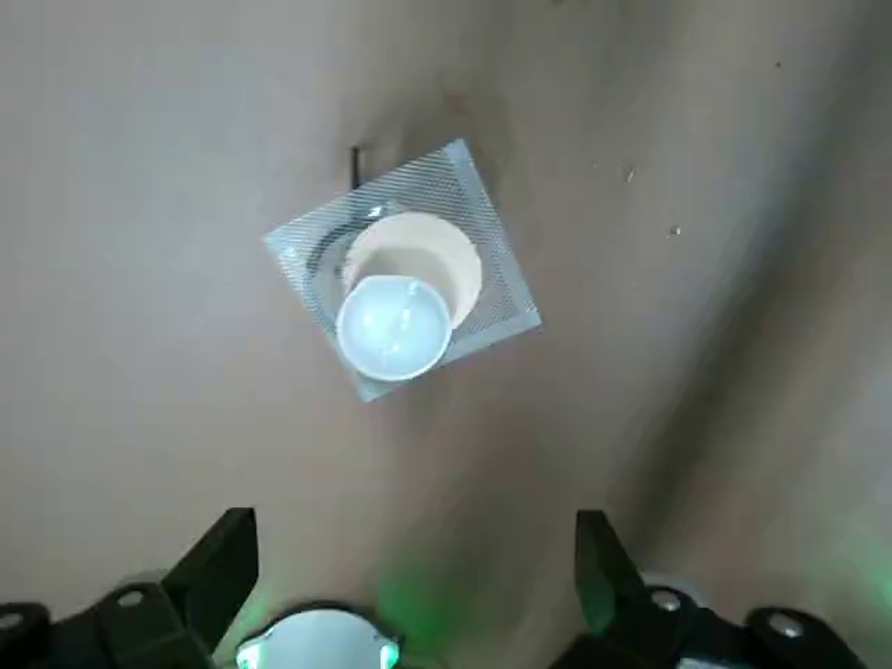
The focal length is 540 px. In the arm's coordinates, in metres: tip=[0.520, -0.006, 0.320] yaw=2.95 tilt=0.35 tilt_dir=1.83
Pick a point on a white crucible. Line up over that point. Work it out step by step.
White crucible: pixel (396, 328)
Going straight down, the gripper lands at: (391, 304)
Error right in the image ≈ 0.002 m
Error up in the image ≈ -0.015 m
Image right, in the arm's axes = (cos(yaw), sin(yaw)) = (cos(2.95), sin(2.95)) = (-0.982, 0.190)
Image up, in the arm's axes = (-sin(yaw), cos(yaw)) = (-0.190, -0.982)
Move = error right · image right + error up · image up = 0.002 · (-0.982, 0.190) + (-0.015) · (-0.190, -0.982) = (0.001, 0.015) m
Target = tip + move = (0.520, -0.006) + (0.001, 0.015) = (0.521, 0.009) m
Length of the move = √(0.001² + 0.015²) = 0.015 m
Lined up before the move (within 0.02 m)? 0.015 < 0.02, so yes
